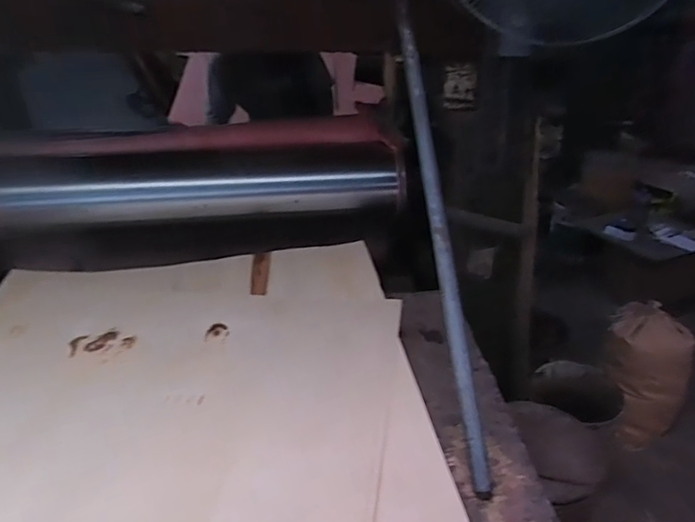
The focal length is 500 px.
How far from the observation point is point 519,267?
1303 mm

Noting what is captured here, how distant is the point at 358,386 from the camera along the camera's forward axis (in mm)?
941

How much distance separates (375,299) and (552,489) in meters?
0.683

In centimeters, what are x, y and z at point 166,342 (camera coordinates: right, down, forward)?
(-36.3, 16.7, 107.6)

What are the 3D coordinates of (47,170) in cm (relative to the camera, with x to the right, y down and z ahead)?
(-75.8, -23.0, 139.8)

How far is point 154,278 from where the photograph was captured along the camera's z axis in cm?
130.0

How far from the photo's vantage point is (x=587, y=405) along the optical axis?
173.6 centimetres

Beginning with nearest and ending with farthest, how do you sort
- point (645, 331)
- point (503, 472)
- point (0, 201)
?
point (503, 472), point (0, 201), point (645, 331)

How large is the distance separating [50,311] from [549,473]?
1.254 m

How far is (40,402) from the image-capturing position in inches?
36.45

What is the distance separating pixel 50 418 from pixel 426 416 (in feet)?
2.053

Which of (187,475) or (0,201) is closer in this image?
(187,475)

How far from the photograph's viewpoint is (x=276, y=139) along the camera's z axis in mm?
1406

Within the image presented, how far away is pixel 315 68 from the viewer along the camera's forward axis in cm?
231.1

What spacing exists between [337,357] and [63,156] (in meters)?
0.918

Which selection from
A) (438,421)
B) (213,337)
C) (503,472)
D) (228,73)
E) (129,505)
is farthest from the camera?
(228,73)

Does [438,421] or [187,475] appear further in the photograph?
[438,421]

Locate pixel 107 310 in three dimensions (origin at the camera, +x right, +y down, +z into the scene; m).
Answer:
(-0.528, 0.112, 1.193)

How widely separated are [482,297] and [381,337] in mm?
443

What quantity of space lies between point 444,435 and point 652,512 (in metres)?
1.190

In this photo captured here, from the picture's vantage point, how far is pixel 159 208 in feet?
4.957

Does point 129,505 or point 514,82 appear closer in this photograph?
point 129,505

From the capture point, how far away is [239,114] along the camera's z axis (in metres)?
2.505
